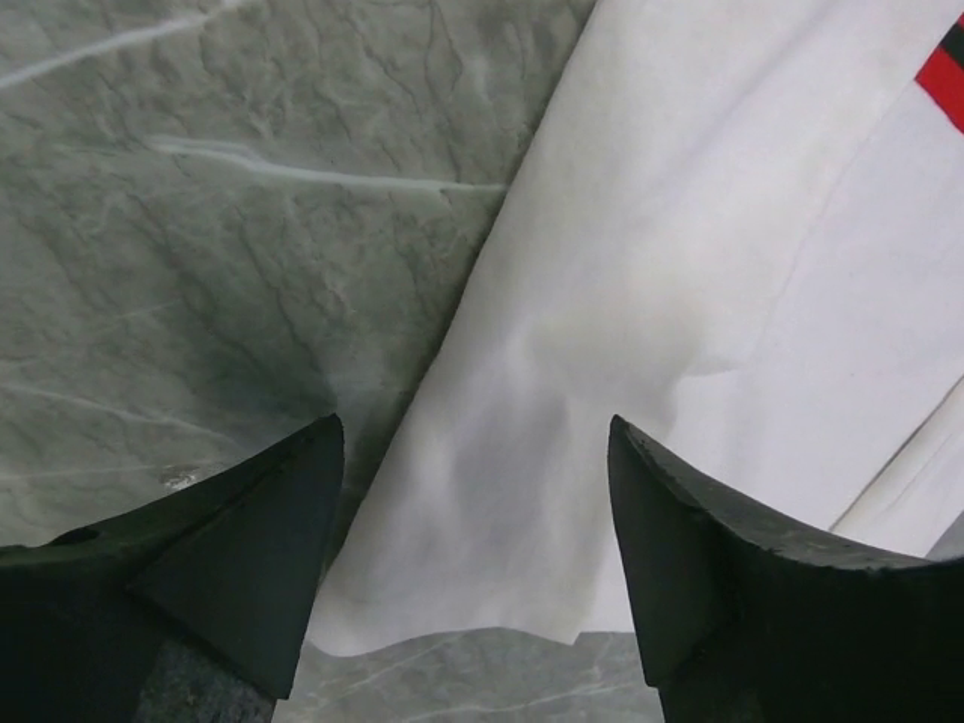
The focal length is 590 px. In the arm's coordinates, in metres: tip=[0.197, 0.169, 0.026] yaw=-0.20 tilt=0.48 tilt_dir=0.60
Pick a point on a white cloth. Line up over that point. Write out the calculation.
White cloth: pixel (708, 267)
Spot straight below the gripper: (453, 394)
Offset right in the picture ≈ 0.077 m
Offset up in the picture ≈ 0.027 m
Picture right, in the arm's axes = (cos(yaw), sin(yaw)) = (cos(-0.20), sin(-0.20)) = (0.980, -0.199)
Picture up, in the arm's axes = (-sin(yaw), cos(yaw)) = (0.199, 0.980)
Move = offset right × picture right + offset up × picture up = 0.077 × (0.980, -0.199) + 0.027 × (0.199, 0.980) = (0.081, 0.011) m
New position = tip + move = (0.197, 0.169) + (0.081, 0.011) = (0.278, 0.180) m
Length of the move = √(0.081² + 0.011²) = 0.082 m
Already lined up (within 0.02 m)? 0.082 ≥ 0.02, so no
